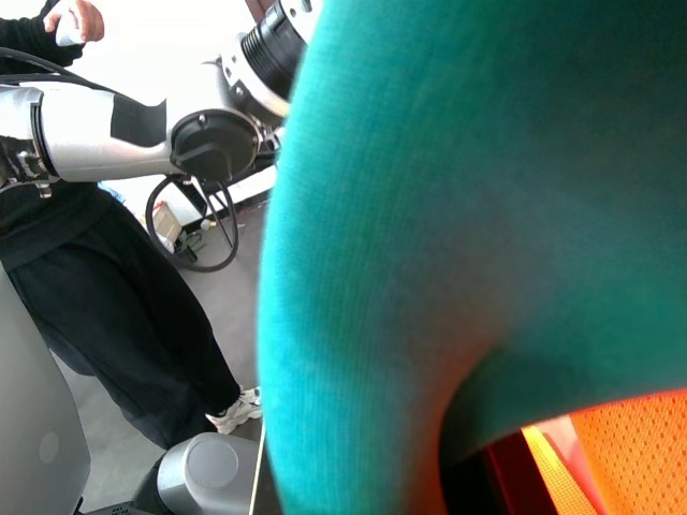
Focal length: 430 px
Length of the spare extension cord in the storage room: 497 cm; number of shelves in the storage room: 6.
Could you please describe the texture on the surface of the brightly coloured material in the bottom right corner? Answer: It has a mesh-like texture dotted with small holes.
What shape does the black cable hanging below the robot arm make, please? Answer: It hangs in a rounded loop.
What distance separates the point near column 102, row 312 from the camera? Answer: The camera sees the point near column 102, row 312 at a depth of 82.0 cm.
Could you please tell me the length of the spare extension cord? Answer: The spare extension cord is 497 cm long.
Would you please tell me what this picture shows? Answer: A large teal ribbed material fills much of the view close to the camera, with a robot arm and a person in dark clothing standing behind it on the left, and bright orange material at the bottom right.
